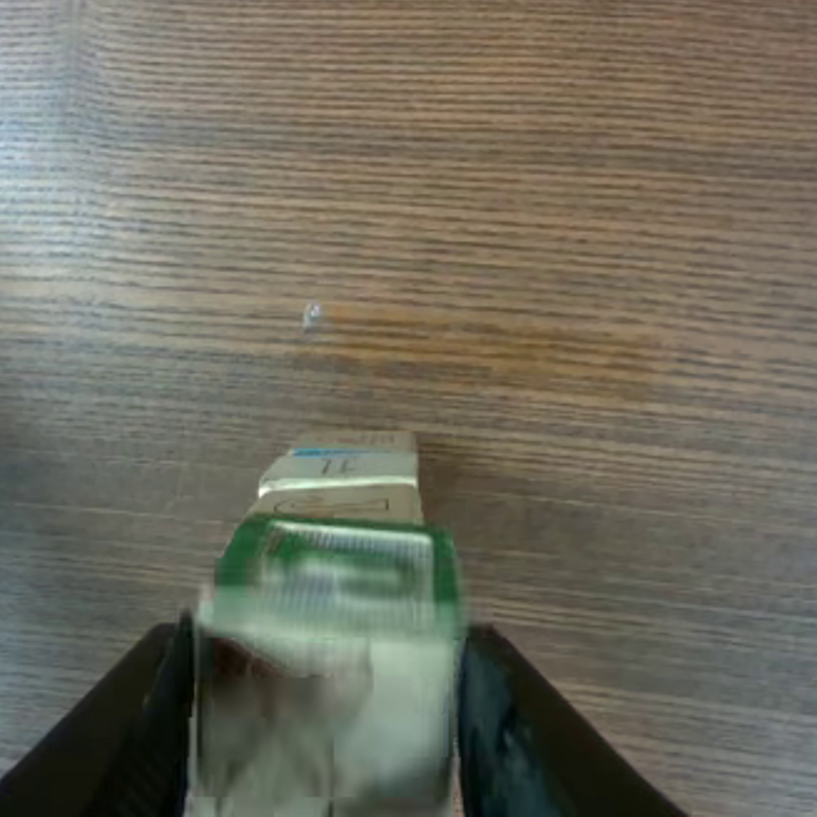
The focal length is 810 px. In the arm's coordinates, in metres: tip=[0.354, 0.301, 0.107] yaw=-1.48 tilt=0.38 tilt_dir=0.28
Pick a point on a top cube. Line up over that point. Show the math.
Top cube: pixel (330, 606)
Where the gripper would land: (324, 663)
Offset right in the picture: about 0.001 m
Offset up in the picture: about 0.007 m
Picture right, in the arm's axes = (cos(yaw), sin(yaw)) = (cos(-1.48), sin(-1.48)) = (0.091, -0.996)
Picture up, in the arm's axes = (-sin(yaw), cos(yaw)) = (0.996, 0.091)
Move = offset right * picture right + offset up * picture up = 0.001 * (0.091, -0.996) + 0.007 * (0.996, 0.091) = (0.007, 0.000) m
Target = tip + move = (0.354, 0.301) + (0.007, 0.000) = (0.361, 0.301) m
Length of the move = sqrt(0.007^2 + 0.000^2) = 0.007 m
Lined up before the move (within 0.02 m)? 0.007 < 0.02, so yes
